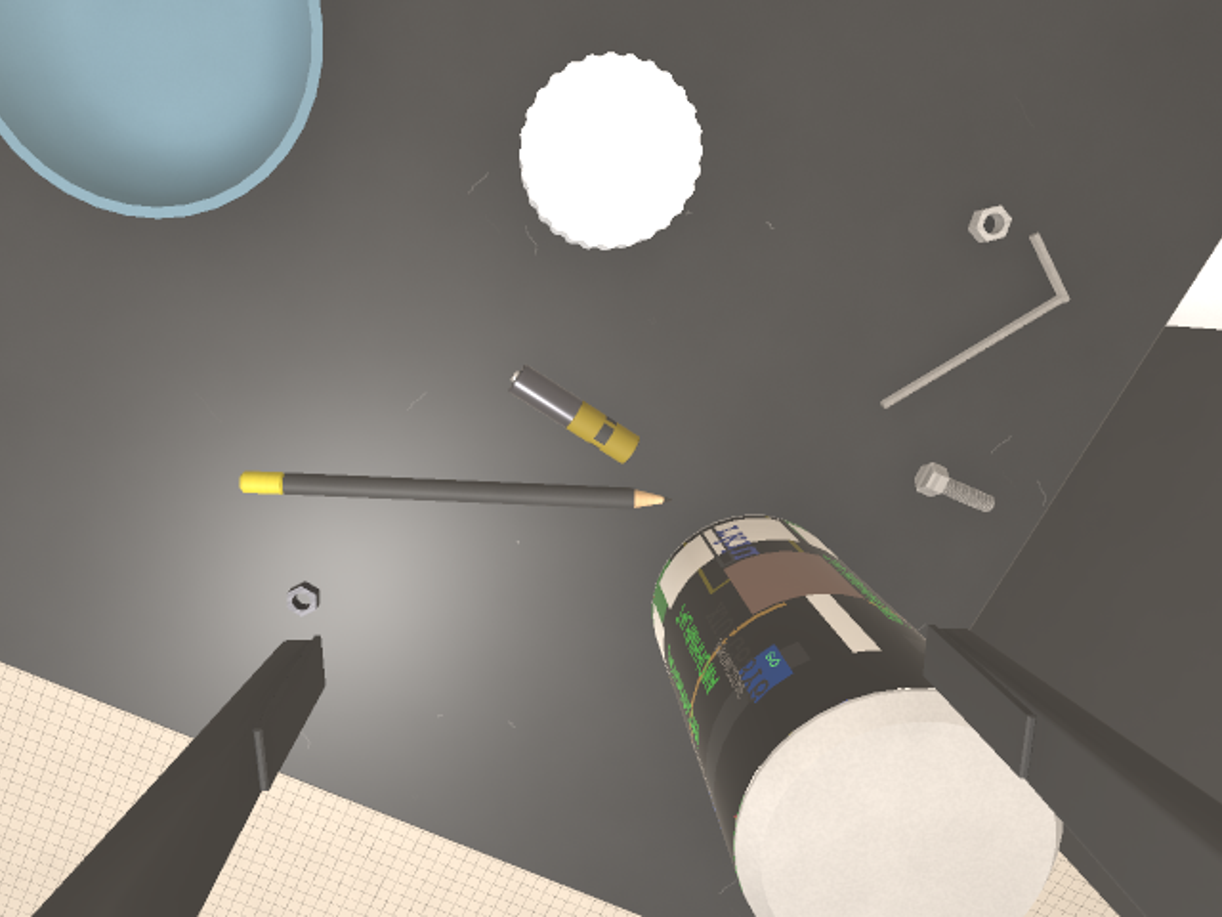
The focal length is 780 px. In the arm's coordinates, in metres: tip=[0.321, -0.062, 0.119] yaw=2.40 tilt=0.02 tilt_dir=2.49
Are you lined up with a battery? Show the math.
Battery: pixel (573, 413)
Where the gripper would land: (574, 445)
Error right in the image ~ 0.000 m
Error up in the image ~ 0.012 m
Image right, in the arm's axes = (cos(yaw), sin(yaw)) = (cos(2.40), sin(2.40)) = (-0.737, 0.675)
Image up, in the arm's axes = (-sin(yaw), cos(yaw)) = (-0.675, -0.737)
Move = error right * image right + error up * image up = 0.000 * (-0.737, 0.675) + 0.012 * (-0.675, -0.737) = (-0.008, -0.009) m
New position = tip + move = (0.321, -0.062) + (-0.008, -0.009) = (0.313, -0.071) m
Length of the move = sqrt((-0.008)**2 + (-0.009)**2) = 0.012 m
Lined up (within 0.02 m)? 0.012 < 0.02, so yes
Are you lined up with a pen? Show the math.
Pen: pixel (445, 490)
Where the gripper would land: (574, 445)
Error right in the image ~ -0.042 m
Error up in the image ~ -0.013 m
Image right, in the arm's axes = (cos(yaw), sin(yaw)) = (cos(2.40), sin(2.40)) = (-0.737, 0.675)
Image up, in the arm's axes = (-sin(yaw), cos(yaw)) = (-0.675, -0.737)
Move = error right * image right + error up * image up = -0.042 * (-0.737, 0.675) + (-0.013) * (-0.675, -0.737) = (0.040, -0.019) m
New position = tip + move = (0.321, -0.062) + (0.040, -0.019) = (0.361, -0.081) m
Length of the move = sqrt(0.040**2 + (-0.019)**2) = 0.044 m
Lined up (within 0.02 m)? 0.044 >= 0.02, so no
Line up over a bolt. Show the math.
Bolt: pixel (955, 490)
Where the gripper would land: (574, 445)
Error right in the image ~ 0.125 m
Error up in the image ~ -0.016 m
Image right, in the arm's axes = (cos(yaw), sin(yaw)) = (cos(2.40), sin(2.40)) = (-0.737, 0.675)
Image up, in the arm's axes = (-sin(yaw), cos(yaw)) = (-0.675, -0.737)
Move = error right * image right + error up * image up = 0.125 * (-0.737, 0.675) + (-0.016) * (-0.675, -0.737) = (-0.081, 0.096) m
New position = tip + move = (0.321, -0.062) + (-0.081, 0.096) = (0.240, 0.034) m
Length of the move = sqrt((-0.081)**2 + 0.096**2) = 0.126 m
Lined up before moving (within 0.02 m)? 0.126 >= 0.02, so no
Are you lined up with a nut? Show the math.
Nut: pixel (298, 604)
Where the gripper would land: (574, 445)
Error right in the image ~ -0.095 m
Error up in the image ~ -0.053 m
Image right, in the arm's axes = (cos(yaw), sin(yaw)) = (cos(2.40), sin(2.40)) = (-0.737, 0.675)
Image up, in the arm's axes = (-sin(yaw), cos(yaw)) = (-0.675, -0.737)
Move = error right * image right + error up * image up = -0.095 * (-0.737, 0.675) + (-0.053) * (-0.675, -0.737) = (0.106, -0.025) m
New position = tip + move = (0.321, -0.062) + (0.106, -0.025) = (0.427, -0.087) m
Length of the move = sqrt(0.106**2 + (-0.025)**2) = 0.109 m
Lined up (within 0.02 m)? 0.109 >= 0.02, so no
